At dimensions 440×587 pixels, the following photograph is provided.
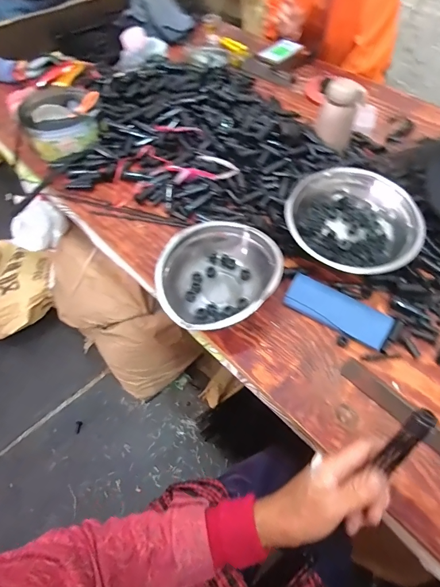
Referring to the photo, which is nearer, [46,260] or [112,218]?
[112,218]

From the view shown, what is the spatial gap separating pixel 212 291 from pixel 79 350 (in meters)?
0.903

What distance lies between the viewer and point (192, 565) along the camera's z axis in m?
0.347

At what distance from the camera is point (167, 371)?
122.3cm

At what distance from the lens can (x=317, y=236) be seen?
62.6 centimetres

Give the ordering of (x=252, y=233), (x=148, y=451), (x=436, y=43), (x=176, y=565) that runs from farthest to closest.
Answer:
1. (x=436, y=43)
2. (x=148, y=451)
3. (x=252, y=233)
4. (x=176, y=565)

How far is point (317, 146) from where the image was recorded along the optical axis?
0.801 meters

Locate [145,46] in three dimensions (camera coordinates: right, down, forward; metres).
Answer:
(-0.228, -0.749, 1.069)

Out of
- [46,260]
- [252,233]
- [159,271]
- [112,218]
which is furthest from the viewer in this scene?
[46,260]

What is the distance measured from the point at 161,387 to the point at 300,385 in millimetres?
839

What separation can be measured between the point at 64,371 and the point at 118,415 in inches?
10.87

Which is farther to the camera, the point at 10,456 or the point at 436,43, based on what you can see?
the point at 436,43

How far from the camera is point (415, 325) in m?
0.563

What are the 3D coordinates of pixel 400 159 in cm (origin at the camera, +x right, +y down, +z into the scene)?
(40.6, -30.1, 79.3)

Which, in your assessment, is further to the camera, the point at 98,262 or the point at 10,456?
the point at 10,456

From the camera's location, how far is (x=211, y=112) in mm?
838

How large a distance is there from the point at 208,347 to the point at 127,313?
467 mm

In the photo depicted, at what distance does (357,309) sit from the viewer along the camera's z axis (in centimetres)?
55.4

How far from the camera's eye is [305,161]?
78.2 cm

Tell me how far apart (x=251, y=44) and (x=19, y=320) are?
52.37 inches

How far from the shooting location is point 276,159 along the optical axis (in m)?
0.779

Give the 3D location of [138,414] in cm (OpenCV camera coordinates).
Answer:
(-28.4, 41.9, 122.0)

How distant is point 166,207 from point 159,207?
1.4cm
